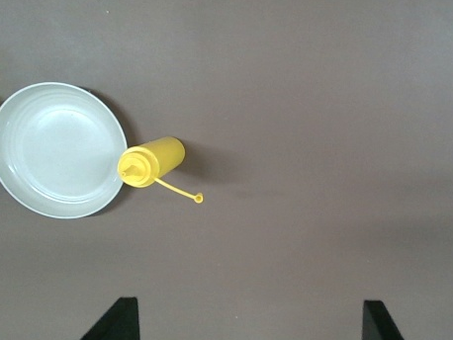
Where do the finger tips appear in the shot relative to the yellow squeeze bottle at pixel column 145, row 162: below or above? below
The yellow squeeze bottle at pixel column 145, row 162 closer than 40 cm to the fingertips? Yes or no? yes
